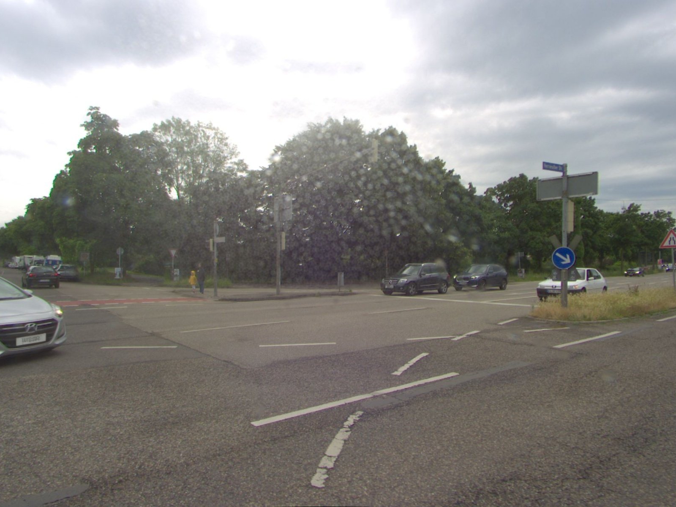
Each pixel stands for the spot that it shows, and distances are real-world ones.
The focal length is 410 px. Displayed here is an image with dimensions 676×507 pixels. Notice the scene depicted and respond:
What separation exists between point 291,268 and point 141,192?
47.2 feet

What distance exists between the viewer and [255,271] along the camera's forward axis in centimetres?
3741

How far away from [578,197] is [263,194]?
30.2 metres

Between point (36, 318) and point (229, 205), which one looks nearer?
point (36, 318)

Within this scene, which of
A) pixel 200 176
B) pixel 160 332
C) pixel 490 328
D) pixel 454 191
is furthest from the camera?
pixel 454 191

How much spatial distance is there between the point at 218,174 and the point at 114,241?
36.6 feet

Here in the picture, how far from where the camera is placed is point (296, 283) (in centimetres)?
3432

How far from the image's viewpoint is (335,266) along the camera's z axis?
3881 cm

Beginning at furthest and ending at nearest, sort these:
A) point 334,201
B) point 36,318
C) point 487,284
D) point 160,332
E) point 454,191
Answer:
1. point 454,191
2. point 334,201
3. point 487,284
4. point 160,332
5. point 36,318

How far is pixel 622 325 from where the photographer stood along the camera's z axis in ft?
35.0

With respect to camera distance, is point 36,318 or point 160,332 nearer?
point 36,318

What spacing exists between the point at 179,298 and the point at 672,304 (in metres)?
19.2

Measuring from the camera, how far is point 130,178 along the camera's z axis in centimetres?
3547

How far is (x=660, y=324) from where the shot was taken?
435 inches

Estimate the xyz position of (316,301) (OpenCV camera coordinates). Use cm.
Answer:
(-97, 204, 1818)

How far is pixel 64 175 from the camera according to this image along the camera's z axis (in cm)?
3573

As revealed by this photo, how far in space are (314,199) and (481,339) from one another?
85.5 ft

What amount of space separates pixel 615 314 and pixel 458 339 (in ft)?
20.7

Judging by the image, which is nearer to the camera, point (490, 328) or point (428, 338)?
point (428, 338)

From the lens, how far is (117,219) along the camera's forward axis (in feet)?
110

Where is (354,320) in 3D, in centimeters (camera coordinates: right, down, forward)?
(45, 178, 1135)

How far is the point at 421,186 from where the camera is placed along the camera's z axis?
4069 cm

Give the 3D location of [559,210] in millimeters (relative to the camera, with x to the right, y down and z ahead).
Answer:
(28195, -5204, 54088)
